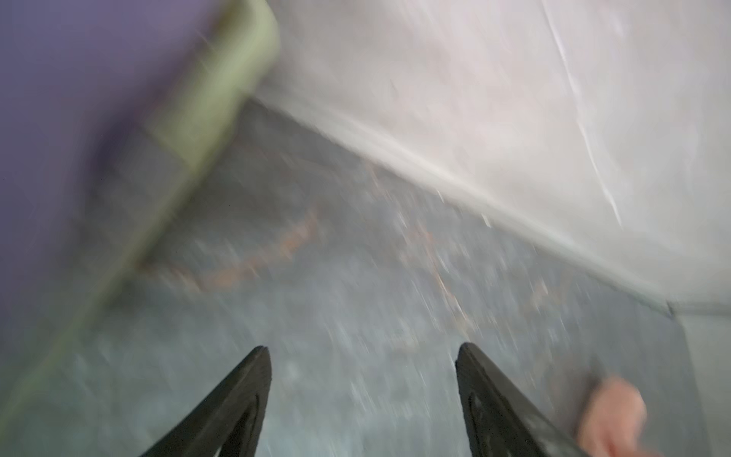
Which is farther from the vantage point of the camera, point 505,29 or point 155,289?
point 505,29

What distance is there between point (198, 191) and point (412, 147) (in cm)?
16.8

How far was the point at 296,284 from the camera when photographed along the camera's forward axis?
156 millimetres

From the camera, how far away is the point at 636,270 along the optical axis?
0.433m

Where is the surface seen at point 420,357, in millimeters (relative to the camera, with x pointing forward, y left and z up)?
(188, -41, -95)

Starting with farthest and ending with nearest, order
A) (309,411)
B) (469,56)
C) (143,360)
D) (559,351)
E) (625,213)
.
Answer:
(625,213) → (559,351) → (469,56) → (309,411) → (143,360)

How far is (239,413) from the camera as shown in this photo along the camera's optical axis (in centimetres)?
7.2

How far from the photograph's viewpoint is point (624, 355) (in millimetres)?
347

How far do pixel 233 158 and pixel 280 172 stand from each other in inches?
1.09

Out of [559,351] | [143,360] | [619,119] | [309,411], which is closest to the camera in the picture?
[143,360]

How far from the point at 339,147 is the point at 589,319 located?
0.366m

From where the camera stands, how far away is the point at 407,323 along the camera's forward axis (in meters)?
0.189

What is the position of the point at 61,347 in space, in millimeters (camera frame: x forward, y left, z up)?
(106, 126, -50)

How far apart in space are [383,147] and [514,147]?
0.130 metres

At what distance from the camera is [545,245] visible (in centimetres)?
30.4

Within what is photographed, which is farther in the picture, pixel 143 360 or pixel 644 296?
pixel 644 296

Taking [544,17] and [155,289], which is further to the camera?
[544,17]

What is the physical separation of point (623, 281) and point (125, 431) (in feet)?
1.906

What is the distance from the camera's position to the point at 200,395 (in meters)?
0.124

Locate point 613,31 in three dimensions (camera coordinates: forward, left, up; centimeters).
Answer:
(14.7, -14.4, 10.1)

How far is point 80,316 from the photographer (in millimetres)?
110

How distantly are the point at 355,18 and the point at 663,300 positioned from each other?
0.675m

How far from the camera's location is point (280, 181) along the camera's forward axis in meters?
0.165
